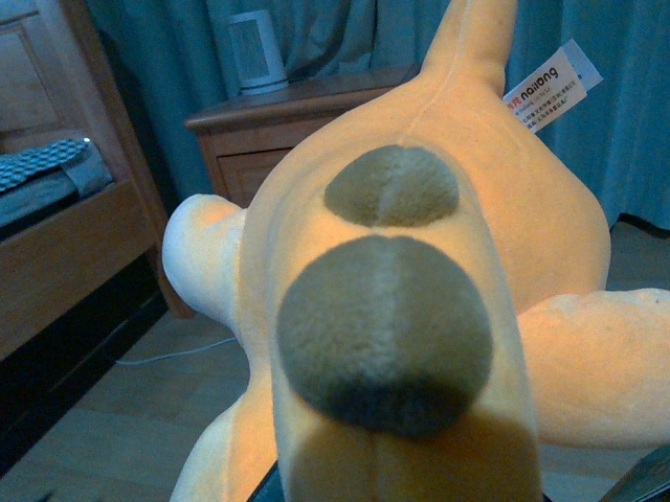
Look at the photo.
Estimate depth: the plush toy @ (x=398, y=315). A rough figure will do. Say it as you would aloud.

six centimetres

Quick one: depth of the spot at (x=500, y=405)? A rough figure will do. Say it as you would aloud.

six centimetres

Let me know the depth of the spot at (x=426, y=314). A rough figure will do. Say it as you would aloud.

six centimetres

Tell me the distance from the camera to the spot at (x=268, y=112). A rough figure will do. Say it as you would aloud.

eighty-four centimetres

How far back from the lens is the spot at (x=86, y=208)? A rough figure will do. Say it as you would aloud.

eighty-four centimetres

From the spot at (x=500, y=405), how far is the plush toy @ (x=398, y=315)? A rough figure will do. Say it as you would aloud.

two centimetres

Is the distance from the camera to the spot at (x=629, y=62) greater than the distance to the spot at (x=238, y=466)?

yes

